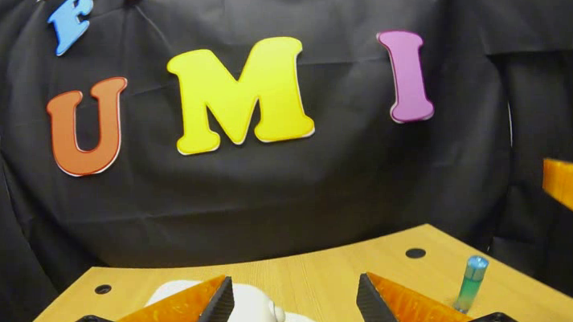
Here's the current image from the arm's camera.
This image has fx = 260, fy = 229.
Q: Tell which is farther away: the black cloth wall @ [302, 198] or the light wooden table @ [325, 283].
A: The black cloth wall.
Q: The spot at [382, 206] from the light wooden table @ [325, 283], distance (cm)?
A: 30.0cm.
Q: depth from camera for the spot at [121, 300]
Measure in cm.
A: 40.1cm.
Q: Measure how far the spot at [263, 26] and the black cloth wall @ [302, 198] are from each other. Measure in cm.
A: 52.7cm.
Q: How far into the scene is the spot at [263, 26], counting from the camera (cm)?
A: 59.0cm.
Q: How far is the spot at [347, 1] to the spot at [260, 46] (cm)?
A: 31.6cm.
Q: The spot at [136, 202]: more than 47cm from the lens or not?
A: Yes.
